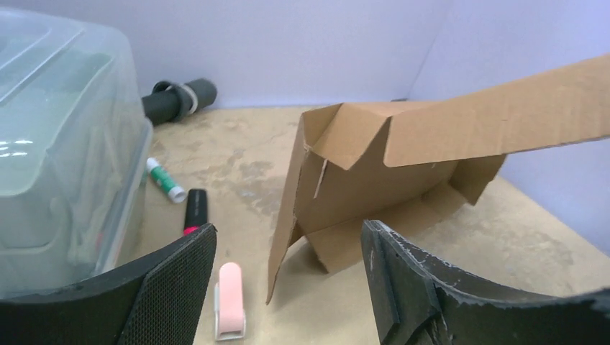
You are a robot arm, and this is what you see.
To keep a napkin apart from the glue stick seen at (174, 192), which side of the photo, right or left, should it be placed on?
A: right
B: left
A
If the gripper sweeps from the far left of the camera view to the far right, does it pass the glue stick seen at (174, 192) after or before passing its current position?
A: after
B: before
B
